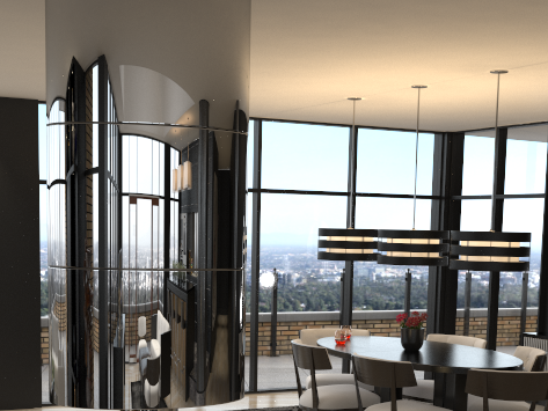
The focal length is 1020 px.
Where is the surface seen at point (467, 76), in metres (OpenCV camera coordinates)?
(1.34, -0.88, 7.33)

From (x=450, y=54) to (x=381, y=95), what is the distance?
197cm

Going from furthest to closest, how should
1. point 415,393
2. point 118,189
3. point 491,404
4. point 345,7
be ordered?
point 415,393, point 491,404, point 345,7, point 118,189

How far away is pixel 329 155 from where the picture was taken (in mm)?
10684

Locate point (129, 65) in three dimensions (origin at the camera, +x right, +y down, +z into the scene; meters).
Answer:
(-0.58, -0.55, 4.28)

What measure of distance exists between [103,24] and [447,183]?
7.42 m

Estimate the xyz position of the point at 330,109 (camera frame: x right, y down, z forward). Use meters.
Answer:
(0.51, -0.85, 9.46)

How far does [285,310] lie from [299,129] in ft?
6.00

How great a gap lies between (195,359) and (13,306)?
16.8 ft

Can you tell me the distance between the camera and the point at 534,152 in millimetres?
10183

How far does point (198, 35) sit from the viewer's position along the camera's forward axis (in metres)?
4.38

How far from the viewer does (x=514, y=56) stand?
21.2ft

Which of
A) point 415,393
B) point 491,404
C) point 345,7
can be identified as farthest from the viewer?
point 415,393

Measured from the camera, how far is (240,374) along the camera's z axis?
456cm

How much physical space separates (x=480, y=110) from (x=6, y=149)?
4159 millimetres

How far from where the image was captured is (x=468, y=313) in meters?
10.9

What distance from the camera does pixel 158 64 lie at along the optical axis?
4.30 meters

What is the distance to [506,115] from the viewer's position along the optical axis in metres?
9.59

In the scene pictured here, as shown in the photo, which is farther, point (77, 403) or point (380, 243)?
point (380, 243)

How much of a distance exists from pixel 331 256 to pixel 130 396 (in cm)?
430

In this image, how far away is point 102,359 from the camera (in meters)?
4.25

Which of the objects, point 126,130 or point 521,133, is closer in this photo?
point 126,130
